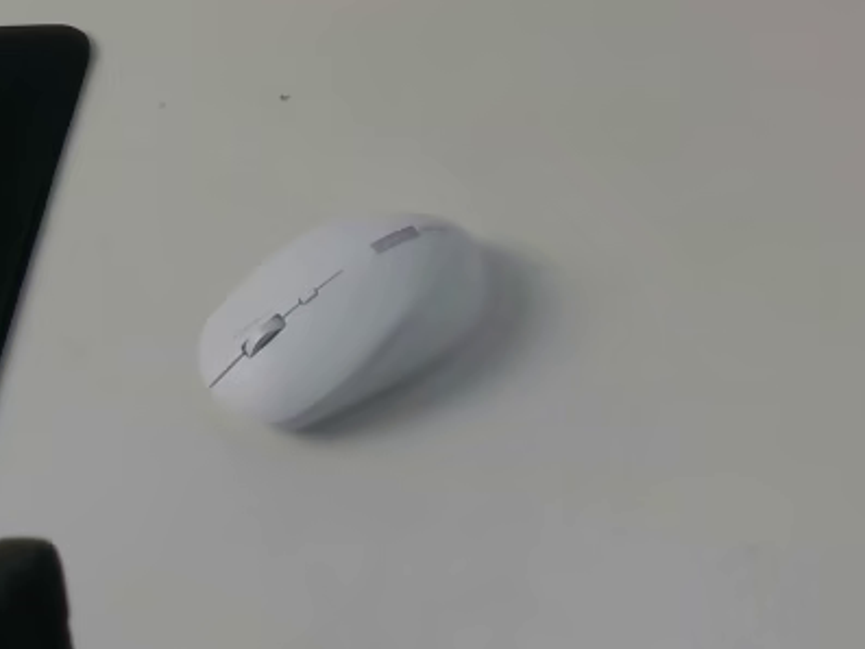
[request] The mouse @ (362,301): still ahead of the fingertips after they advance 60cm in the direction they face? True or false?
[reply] False.
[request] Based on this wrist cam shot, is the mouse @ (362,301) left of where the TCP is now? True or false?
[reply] True.
